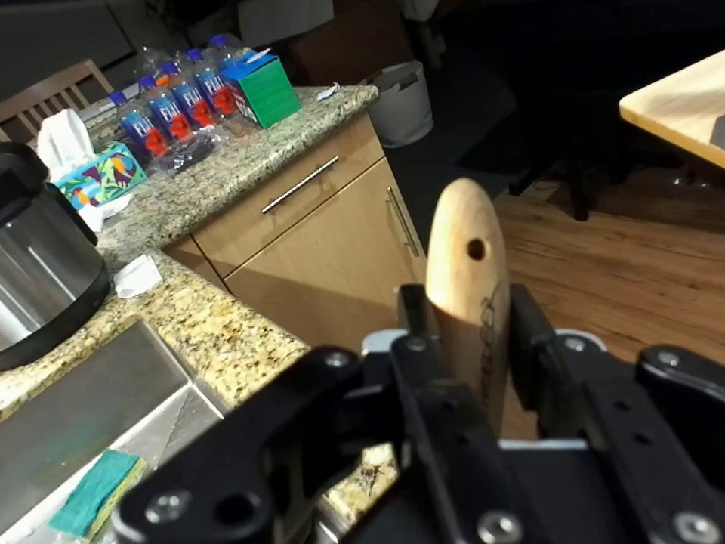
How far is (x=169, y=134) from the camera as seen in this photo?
129.9 cm

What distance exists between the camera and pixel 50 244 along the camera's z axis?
0.747 m

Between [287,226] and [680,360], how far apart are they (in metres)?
1.044

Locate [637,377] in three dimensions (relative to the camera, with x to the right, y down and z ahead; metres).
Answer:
(0.061, 0.023, 0.121)

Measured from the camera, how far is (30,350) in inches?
29.28

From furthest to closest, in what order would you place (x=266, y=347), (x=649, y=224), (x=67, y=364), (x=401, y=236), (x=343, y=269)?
(x=649, y=224)
(x=401, y=236)
(x=343, y=269)
(x=67, y=364)
(x=266, y=347)

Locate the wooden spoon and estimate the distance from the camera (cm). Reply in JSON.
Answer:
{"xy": [466, 241], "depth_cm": 15.0}

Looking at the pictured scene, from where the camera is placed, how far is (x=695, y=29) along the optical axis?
1.381m

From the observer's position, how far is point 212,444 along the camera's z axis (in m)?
0.096

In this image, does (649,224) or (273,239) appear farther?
(649,224)

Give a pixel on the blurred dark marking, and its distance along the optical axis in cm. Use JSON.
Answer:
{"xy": [490, 332], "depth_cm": 15.0}

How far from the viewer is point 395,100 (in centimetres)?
274.6

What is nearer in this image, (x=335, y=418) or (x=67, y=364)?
(x=335, y=418)

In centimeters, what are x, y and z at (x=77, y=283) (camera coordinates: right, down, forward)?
(-39.7, 1.6, 77.5)

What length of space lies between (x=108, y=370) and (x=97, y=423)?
0.266ft

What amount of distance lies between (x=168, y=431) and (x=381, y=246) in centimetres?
67.8

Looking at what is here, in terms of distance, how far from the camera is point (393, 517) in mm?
82

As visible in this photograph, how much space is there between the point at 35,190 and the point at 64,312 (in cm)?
16.6

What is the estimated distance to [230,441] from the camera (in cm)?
9.6
